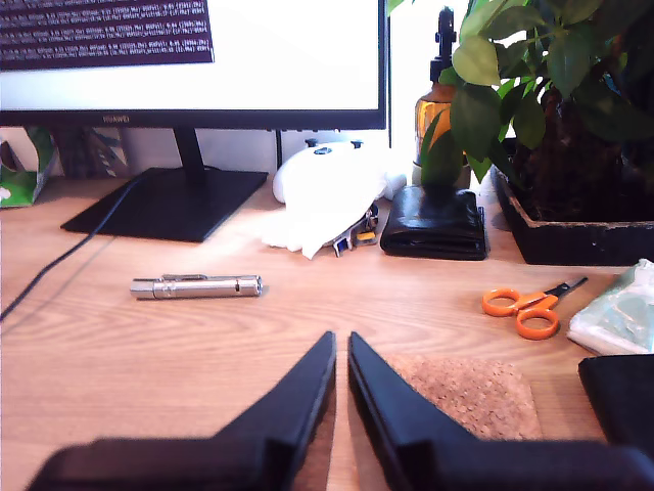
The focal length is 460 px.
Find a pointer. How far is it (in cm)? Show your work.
Position in the image: (196, 287)
Edges: (131, 286), (263, 286)
Size in pixels = 263 - 131 = 132 px
Real size ≈ 11.3 cm
Distance = focal length × real size / size in pixels = 460 × 11.3 / 132 = 39.4 cm
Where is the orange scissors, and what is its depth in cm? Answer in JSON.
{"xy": [523, 310], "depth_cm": 34.4}
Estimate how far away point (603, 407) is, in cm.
25.0
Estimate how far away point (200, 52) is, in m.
0.422
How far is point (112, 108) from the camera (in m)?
0.476
